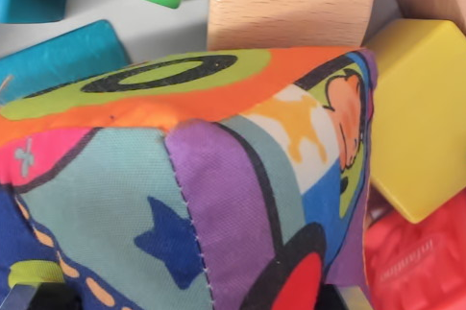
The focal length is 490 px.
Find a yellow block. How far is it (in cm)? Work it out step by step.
Position in the image: (438, 95)
Edge pixels: (434, 20), (439, 205)
Apparent size = √((439 - 434)² + (205 - 20)²) = 185 px
True size ≈ 5.5 cm
Distance = focal length × true size / apparent size = 490 × 5.5 / 185 = 14.6 cm
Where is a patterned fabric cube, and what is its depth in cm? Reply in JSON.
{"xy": [188, 187], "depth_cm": 6.8}
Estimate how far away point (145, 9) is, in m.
0.175
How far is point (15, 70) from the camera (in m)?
0.151
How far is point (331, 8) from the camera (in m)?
0.135
